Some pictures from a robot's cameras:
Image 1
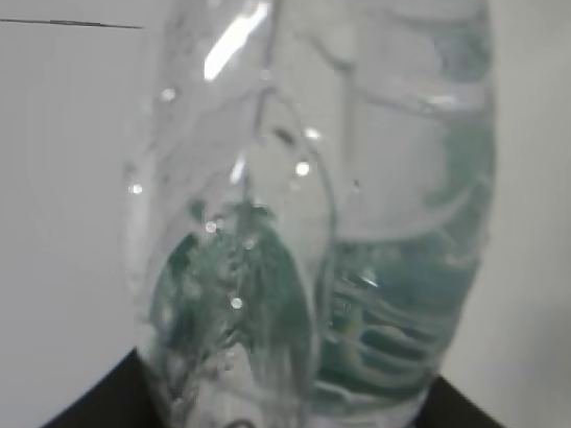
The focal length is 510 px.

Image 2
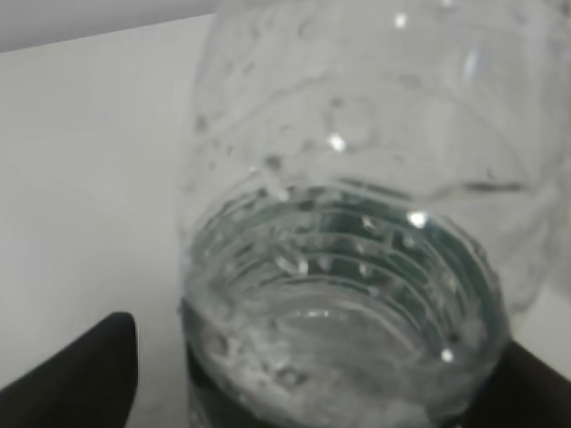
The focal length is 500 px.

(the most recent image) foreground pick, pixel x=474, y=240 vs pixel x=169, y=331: Pixel x=169, y=331
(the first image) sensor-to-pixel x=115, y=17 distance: 44.4 cm
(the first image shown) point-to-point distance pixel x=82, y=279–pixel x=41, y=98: 15.3 cm
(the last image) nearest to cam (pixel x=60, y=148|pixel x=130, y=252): Pixel x=130, y=252
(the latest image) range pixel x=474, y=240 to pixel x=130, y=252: 15.4 cm
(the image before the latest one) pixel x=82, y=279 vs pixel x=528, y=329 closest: Pixel x=528, y=329
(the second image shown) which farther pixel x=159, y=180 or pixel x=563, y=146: Pixel x=563, y=146
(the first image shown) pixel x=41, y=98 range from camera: 41.2 cm
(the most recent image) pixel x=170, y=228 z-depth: 22.3 cm
